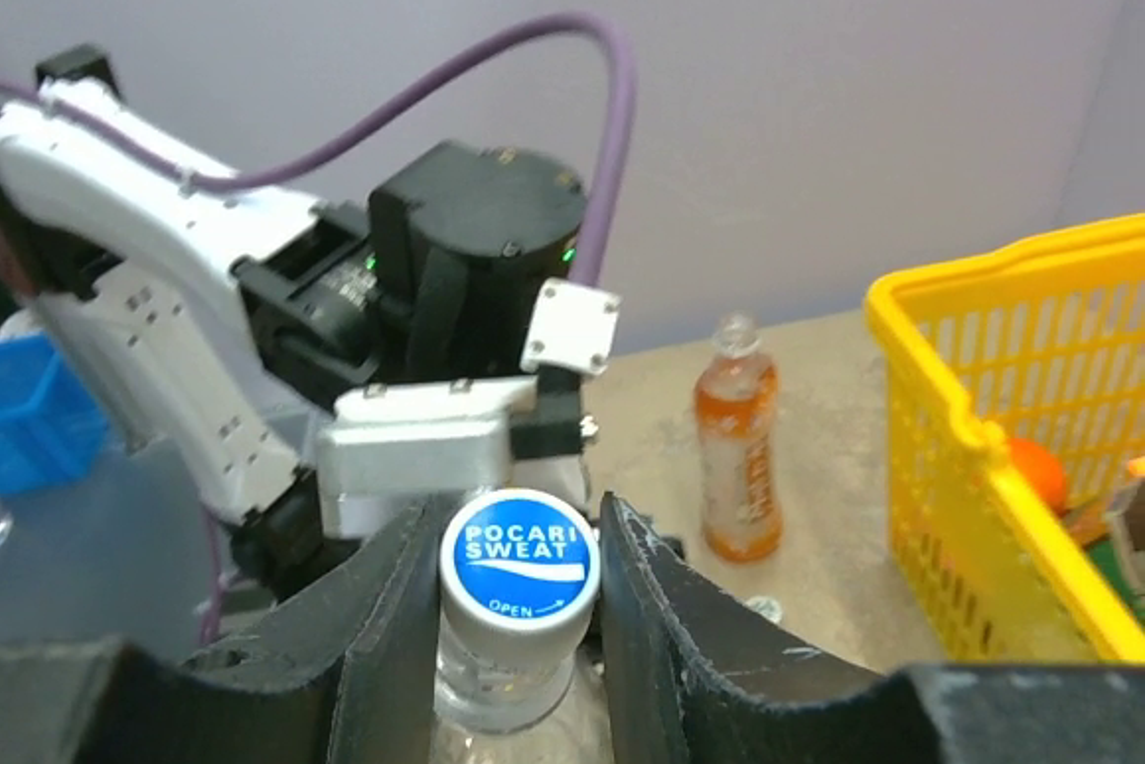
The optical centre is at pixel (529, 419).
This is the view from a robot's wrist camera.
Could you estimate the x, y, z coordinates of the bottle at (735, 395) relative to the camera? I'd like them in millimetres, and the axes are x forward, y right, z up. (520, 138, 15)
